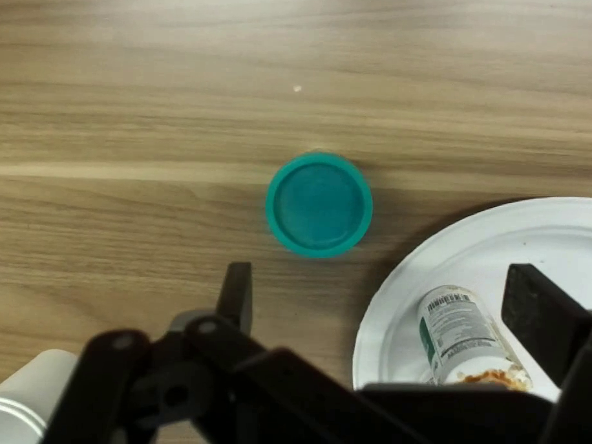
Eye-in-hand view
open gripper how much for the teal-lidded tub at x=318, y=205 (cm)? 5.0 cm wide.
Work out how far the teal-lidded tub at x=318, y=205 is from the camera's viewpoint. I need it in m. Estimated at 0.227 m.
